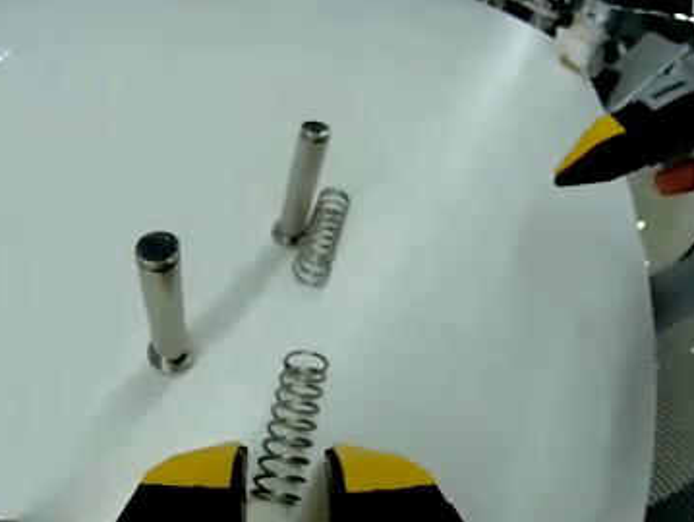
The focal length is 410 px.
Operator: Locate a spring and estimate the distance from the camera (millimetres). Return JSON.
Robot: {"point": [292, 410], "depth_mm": 134}
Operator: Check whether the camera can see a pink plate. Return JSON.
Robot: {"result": false}
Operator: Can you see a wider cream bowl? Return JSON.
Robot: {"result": false}
